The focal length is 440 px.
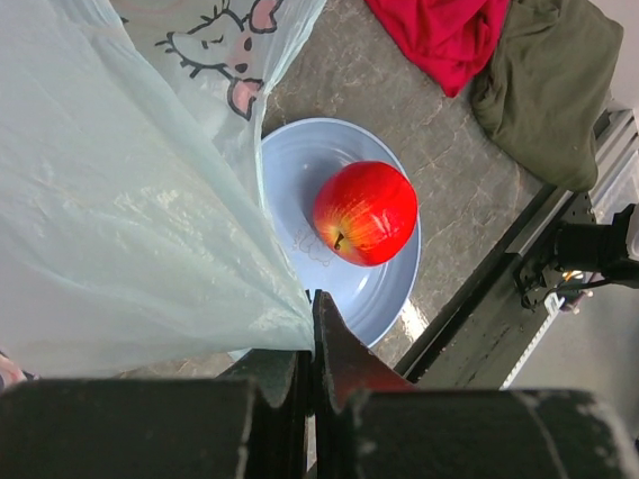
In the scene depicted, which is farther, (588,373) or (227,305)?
(588,373)

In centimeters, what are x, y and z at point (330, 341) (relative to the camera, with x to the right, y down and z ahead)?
(0.2, 2.3, 10.1)

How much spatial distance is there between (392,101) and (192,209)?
0.341 m

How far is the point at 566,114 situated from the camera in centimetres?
53.8

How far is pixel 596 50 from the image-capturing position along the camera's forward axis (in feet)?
1.824

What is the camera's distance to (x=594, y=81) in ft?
1.810

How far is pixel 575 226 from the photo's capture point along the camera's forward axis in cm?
56.8

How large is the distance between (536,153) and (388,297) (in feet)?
0.890

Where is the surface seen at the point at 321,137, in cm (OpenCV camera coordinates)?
(0.1, -8.2, 35.7)

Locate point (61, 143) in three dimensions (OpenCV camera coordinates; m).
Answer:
(-0.073, -0.027, 0.124)

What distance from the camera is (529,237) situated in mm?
562

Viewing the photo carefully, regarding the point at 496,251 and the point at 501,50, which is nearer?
the point at 501,50

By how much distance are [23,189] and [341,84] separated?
1.022 feet

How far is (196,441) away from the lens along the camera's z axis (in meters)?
0.031

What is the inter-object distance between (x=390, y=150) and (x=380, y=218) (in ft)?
0.417

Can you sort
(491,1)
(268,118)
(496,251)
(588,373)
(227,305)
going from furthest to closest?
(588,373), (496,251), (491,1), (268,118), (227,305)

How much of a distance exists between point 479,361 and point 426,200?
0.207 meters

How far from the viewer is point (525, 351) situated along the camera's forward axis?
56.9cm

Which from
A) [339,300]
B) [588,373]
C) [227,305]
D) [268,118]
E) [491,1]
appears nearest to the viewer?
[227,305]

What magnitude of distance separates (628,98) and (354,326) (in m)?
0.642

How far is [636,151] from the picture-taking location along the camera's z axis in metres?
0.733

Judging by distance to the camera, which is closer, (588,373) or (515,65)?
(515,65)

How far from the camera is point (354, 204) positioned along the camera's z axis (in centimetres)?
31.9
